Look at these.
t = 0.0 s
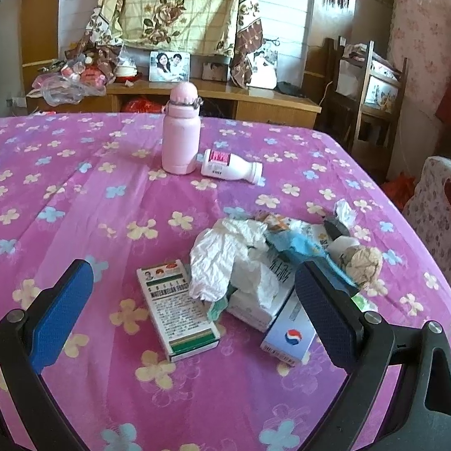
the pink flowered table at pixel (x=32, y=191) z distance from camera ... 40.5 centimetres
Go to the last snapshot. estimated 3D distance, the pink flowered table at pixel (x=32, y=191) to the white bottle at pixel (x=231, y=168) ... 37.1 centimetres
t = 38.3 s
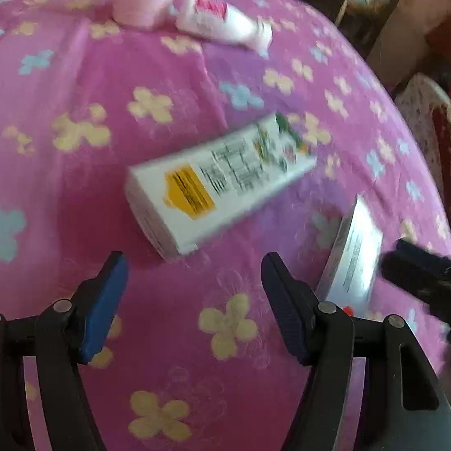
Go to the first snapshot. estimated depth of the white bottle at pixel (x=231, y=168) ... 45.2 centimetres
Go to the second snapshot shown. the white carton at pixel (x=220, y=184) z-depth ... 13.2 centimetres
